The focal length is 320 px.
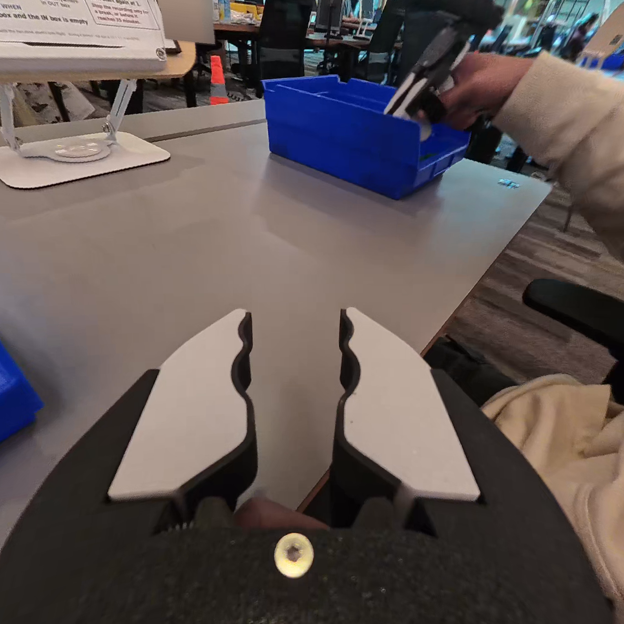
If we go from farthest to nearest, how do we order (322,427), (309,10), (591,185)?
(309,10), (591,185), (322,427)

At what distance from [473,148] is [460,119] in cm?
148.6

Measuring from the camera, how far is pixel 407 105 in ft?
1.493

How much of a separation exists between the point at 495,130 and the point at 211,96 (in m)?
1.449

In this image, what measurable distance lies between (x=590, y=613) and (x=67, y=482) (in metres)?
0.091

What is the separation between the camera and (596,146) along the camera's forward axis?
1.191ft

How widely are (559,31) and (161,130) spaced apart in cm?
559.8

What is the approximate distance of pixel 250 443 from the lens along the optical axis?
6.9 cm

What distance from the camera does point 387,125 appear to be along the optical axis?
0.439 meters

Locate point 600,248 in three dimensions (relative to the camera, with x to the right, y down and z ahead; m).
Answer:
(1.849, -0.391, 2.158)

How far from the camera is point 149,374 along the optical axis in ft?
0.286

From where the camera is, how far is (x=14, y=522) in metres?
0.142

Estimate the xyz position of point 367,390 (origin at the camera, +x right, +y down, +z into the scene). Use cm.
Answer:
(1.5, 2.2, 8.4)

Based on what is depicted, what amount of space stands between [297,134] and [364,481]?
572 mm

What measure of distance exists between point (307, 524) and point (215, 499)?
0.105 m

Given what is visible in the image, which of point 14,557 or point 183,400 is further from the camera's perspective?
point 183,400

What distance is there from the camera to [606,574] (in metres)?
0.189

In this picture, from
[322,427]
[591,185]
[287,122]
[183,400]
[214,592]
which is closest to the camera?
[214,592]

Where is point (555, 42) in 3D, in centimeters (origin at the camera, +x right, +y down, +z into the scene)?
(270.4, -296.1, 390.1)

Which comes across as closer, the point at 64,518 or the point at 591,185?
the point at 64,518

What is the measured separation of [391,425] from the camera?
0.074 meters

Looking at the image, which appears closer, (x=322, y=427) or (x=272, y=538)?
(x=272, y=538)

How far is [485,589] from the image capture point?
0.043 metres
